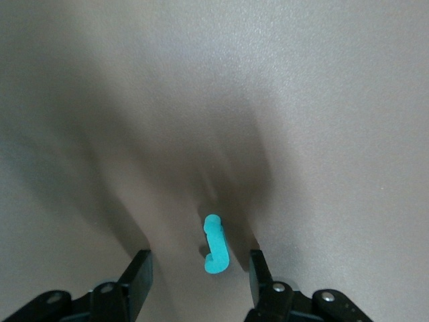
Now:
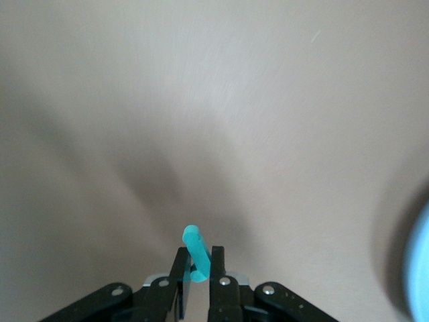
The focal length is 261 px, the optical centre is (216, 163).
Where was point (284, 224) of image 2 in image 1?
[396, 180]
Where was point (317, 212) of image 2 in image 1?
out of view
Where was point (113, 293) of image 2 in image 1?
on the gripper
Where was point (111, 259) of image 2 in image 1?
[143, 188]
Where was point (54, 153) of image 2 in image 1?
[85, 15]
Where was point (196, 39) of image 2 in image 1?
out of view
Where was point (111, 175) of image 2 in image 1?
[162, 63]
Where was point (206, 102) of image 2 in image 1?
out of view
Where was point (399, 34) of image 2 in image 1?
out of view
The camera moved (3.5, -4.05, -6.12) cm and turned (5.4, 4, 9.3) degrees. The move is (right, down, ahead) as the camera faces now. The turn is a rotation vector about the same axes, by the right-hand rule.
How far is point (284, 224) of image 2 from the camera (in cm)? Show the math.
Match in image 1: (396, 180)
Lens distortion: small
With the camera's turn undone = (396, 180) rotated by (-5.4, -4, -9.3) degrees = (374, 177)
Shift in x = 374 - 284 = 90 px
Pixels from centre = 374 - 216 = 158 px
Depth = (focal length * move right - pixels from centre * move ahead) / shift = (261 * 3.5 - 158 * (-6.12)) / 90 = (913.5 - (-966.96)) / 90 = 1880.46 / 90 = 20.9 cm
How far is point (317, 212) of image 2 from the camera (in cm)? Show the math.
Match in image 1: out of view, so can't triangulate
Depth by eye: about 20.7 cm
